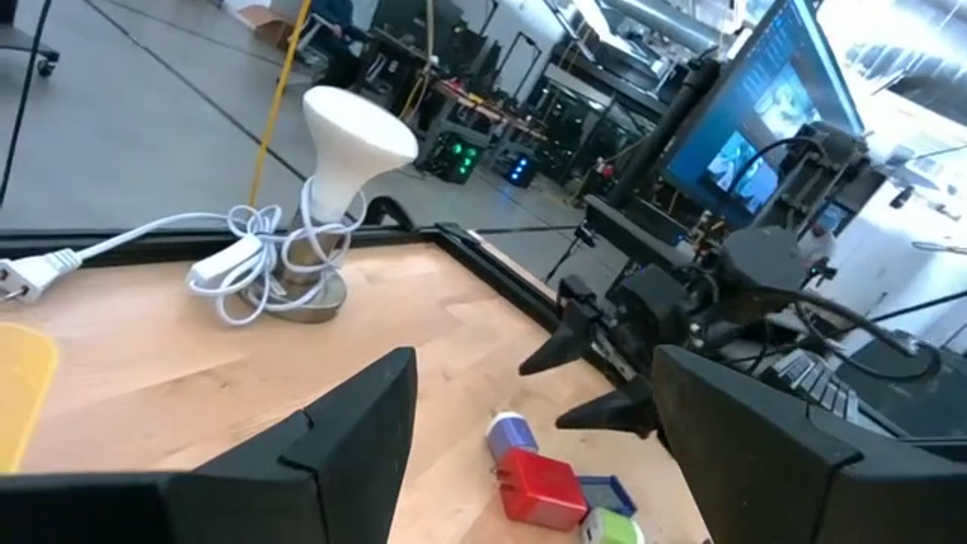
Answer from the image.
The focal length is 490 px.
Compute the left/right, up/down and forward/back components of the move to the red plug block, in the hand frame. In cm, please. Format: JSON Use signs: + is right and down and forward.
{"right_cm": 2.6, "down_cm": 20.1, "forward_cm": 16.6}
